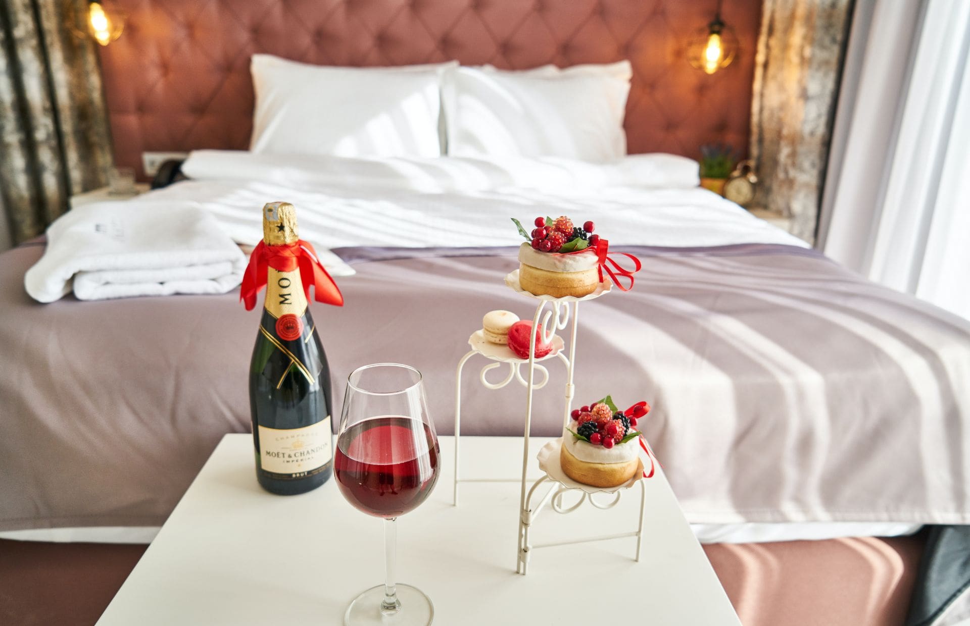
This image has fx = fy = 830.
Question: Estimate the physical length of the champagne bottle from the picture.
Answer: 34.2 centimeters

Question: Estimate the physical length of the scalloped tray seen at (568, 481) from the picture.
Answer: 10.3 centimeters

Question: Say the depth of the scalloped tray seen at (568, 481).
Answer: 84.8 centimeters

Question: Is the width of the white tiered dessert stand above 8.3 centimeters? (Y/N)
Answer: Y

Question: How wide should I open the fingers to get around the berry tart seen at (602, 444)?
Answer: 8.3 centimeters

Question: In the real world, how wide is the champagne bottle?
Answer: 9.2 centimeters

Question: Can you tell me which is farther away, the champagne bottle or the berry tart seen at (602, 444)?
Answer: the champagne bottle

